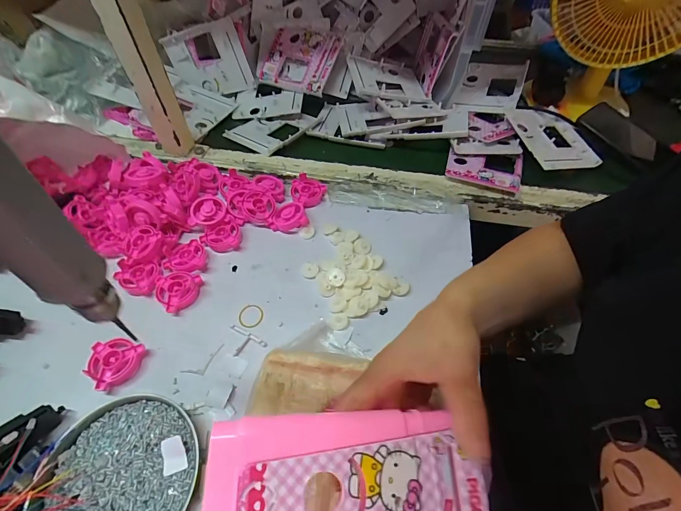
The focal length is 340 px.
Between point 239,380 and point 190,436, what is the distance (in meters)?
0.066

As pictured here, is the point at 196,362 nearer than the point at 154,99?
Yes

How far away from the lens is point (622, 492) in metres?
0.193

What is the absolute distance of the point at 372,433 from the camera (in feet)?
0.681

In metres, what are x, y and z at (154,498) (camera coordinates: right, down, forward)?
(-0.161, 0.210, 0.290)

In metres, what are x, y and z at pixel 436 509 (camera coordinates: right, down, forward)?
(0.054, 0.143, 0.189)

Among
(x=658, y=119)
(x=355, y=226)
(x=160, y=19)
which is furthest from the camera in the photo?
(x=160, y=19)

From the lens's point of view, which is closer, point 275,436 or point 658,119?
point 275,436

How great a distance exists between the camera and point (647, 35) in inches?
19.29

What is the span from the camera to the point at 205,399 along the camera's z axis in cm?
34.8

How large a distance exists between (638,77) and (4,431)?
113.8 centimetres

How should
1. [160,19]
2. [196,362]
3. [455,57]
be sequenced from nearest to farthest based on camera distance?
[196,362] < [455,57] < [160,19]

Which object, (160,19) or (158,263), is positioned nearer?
(158,263)

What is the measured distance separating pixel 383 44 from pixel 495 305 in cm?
59.0

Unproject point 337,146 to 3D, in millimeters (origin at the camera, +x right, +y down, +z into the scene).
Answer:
(-6, -196, 603)

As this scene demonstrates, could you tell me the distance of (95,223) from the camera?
1.536 feet

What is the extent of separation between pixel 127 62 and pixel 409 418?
536 millimetres

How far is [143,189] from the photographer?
473 mm

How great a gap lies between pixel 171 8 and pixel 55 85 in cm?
35.2

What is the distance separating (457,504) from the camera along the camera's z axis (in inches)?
7.56

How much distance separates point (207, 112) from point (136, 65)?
200 mm

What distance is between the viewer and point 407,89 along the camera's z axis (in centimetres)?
63.0

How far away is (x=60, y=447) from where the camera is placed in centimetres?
29.9
